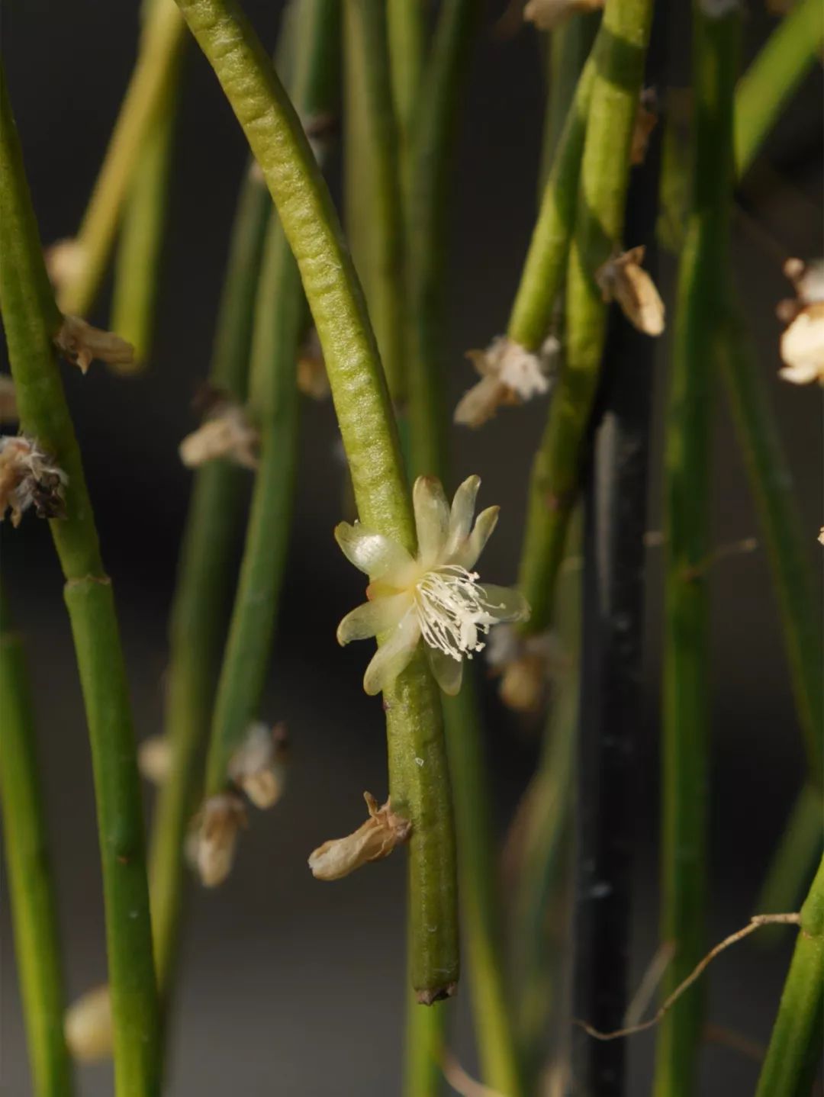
<question>is the camera less than 90 mm away from the cream colored flower seen at <427, 588>
Return JSON.</question>
<answer>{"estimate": false}</answer>
<question>the camera and the flower center more than 54 mm apart? Return JSON.</question>
<answer>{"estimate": true}</answer>
<question>closer to camera: point <591, 394> or the brown dried tip seen at <361, 843>? Return JSON.</question>
<answer>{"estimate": "brown dried tip seen at <361, 843>"}</answer>
<question>Measure the straight-line distance from the flower center seen at <452, 610> to the brown dried tip seen at <361, 843>. Answer in millimeters. Return JSON.</question>
<answer>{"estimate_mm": 18}</answer>
<question>Depth estimate for point <275, 738>, please. Answer in millimeters. Return JSON.</question>
<answer>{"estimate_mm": 152}</answer>
